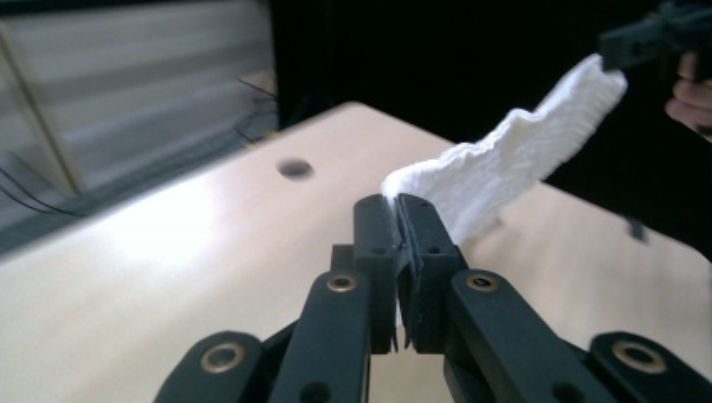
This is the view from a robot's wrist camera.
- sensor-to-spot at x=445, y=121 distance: 1.15 m
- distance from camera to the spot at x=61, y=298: 0.34 m
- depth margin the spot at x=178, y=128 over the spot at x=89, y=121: 0.46 m
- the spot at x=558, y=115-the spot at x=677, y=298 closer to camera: The spot at x=558, y=115
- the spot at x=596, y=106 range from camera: 0.26 m
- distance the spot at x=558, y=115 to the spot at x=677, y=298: 0.32 m
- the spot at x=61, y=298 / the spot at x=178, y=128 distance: 1.59 m
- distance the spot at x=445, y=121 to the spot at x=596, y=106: 0.92 m
